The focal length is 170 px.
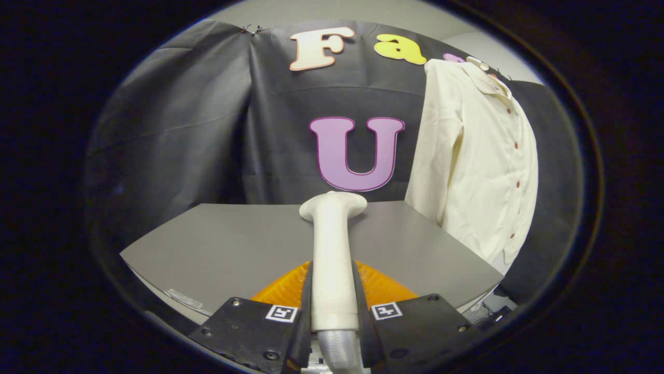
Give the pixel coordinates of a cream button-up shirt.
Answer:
(480, 156)

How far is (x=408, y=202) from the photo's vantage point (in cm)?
34.1

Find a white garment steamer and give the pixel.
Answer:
(332,244)

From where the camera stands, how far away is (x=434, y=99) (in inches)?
8.33

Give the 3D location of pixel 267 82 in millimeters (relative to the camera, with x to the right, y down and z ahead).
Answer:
(-248, -466, 457)

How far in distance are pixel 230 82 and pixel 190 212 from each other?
1.593ft

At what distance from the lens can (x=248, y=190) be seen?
0.532 metres

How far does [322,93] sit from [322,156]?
0.853 ft

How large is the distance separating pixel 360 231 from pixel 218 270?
0.193 metres

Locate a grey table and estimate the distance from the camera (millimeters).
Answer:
[218, 249], 170 millimeters

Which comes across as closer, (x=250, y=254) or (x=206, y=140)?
(x=250, y=254)

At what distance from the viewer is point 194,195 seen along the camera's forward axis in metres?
0.335

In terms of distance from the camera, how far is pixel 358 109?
0.508 m

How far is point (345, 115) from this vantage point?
0.515 meters

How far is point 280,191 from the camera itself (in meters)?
0.594

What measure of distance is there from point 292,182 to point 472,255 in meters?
0.576

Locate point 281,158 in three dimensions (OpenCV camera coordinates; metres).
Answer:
(-0.187, -0.143, 0.562)

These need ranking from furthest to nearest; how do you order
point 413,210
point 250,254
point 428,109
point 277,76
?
point 277,76 → point 413,210 → point 428,109 → point 250,254

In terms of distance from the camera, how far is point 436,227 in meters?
0.233

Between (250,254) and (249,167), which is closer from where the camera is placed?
(250,254)
